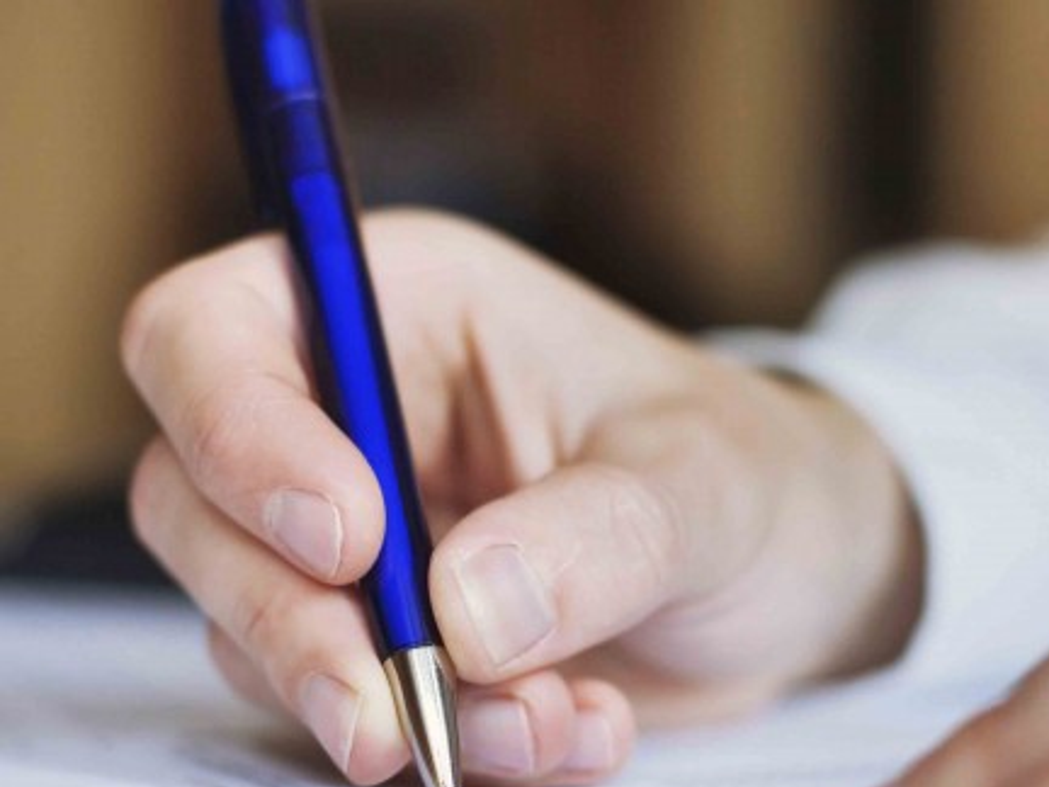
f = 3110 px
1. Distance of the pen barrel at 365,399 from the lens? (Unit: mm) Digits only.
422
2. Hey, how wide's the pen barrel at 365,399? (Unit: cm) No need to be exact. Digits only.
1
